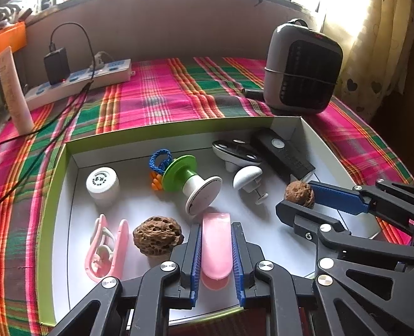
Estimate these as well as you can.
(1) The pink plastic clip at (105, 244) is how far from the camera? (Unit: meters) Just the number.
Solution: 0.105
(2) Which sits closer to the camera, the spot at (179, 85) or the spot at (163, 274), in this frame?
Solution: spot at (163, 274)
(3) Need depth of the spot at (311, 232) from the camera. (Unit: meters) Just the number.
Solution: 0.100
(4) Between the pink-and-green plaid tablecloth at (159, 91) and the spot at (201, 329), which is further from where the shot was taken?
Solution: pink-and-green plaid tablecloth at (159, 91)
(5) Which has more distance from the camera: the spot at (95, 151) or the spot at (303, 251)?
Solution: spot at (95, 151)
(6) Range to the spot at (316, 73)? (Unit: meters) Just the number.
Solution: 0.211
(7) How much distance lies between the spot at (311, 232) and the pink-and-green plaid tablecloth at (159, 91), point to point? (Unit: meters) Just the number.
Solution: 0.273
